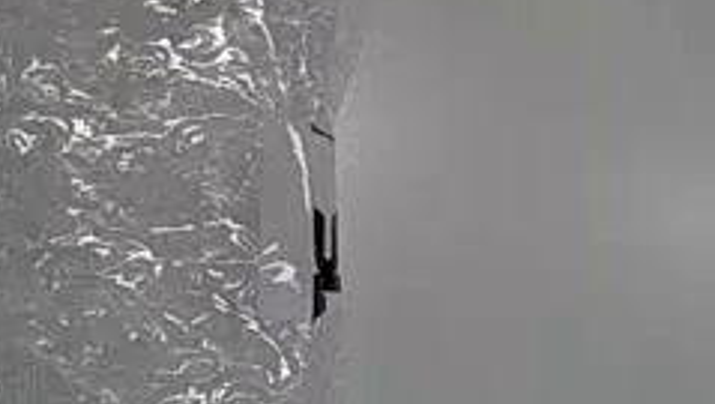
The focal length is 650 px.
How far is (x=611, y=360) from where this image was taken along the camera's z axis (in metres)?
0.266

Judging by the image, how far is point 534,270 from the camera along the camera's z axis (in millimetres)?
258

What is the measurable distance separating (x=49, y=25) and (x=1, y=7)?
0.013 meters

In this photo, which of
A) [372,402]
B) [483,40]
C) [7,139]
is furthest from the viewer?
[483,40]

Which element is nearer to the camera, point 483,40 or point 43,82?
point 43,82

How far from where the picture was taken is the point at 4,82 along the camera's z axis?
168 mm

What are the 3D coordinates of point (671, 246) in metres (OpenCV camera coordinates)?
(0.131, 0.018, 0.286)

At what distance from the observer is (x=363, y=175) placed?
0.235 metres

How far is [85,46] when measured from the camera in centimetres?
17.7

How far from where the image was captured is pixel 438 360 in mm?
238

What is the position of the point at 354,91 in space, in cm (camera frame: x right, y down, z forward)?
(-0.2, -4.1, 23.8)

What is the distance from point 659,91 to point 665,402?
13.1 centimetres

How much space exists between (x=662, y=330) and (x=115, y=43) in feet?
0.779

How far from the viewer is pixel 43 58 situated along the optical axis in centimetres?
17.3

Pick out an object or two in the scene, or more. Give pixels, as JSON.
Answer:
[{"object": "bubble wrap", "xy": [115, 181]}]

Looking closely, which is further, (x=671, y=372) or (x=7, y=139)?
(x=671, y=372)

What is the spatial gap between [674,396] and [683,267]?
0.171 feet

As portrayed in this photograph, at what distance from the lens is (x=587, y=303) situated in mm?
266
